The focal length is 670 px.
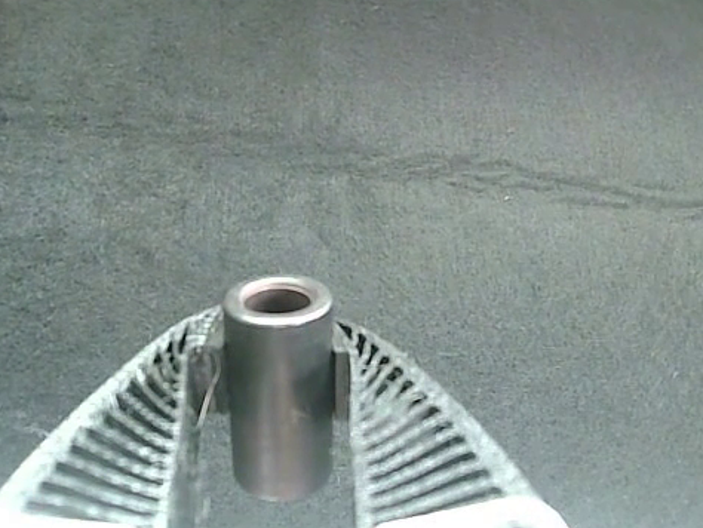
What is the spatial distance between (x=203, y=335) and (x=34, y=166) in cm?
14.2

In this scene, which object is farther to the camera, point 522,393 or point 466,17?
point 466,17

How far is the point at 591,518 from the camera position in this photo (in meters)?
0.25

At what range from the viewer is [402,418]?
0.10 meters

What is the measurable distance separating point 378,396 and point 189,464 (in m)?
0.03

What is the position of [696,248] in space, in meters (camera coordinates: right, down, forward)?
(0.162, -0.008, 0.333)

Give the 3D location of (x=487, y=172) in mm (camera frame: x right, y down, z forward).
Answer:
(60, -41, 305)

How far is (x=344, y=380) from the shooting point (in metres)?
0.12

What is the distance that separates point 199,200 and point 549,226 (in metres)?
0.15

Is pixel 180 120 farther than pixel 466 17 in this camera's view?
No

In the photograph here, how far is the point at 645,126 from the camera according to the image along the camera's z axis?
1.181 feet

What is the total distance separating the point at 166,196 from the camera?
0.24 m

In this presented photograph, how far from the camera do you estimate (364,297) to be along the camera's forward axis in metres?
0.25

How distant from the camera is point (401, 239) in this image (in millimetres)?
272

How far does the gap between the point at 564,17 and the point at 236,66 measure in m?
0.20

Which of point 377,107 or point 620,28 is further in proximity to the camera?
point 620,28

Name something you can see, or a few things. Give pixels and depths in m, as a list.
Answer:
- upright sleeve (275, 390): 0.117 m

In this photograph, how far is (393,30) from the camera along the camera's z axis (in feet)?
1.06
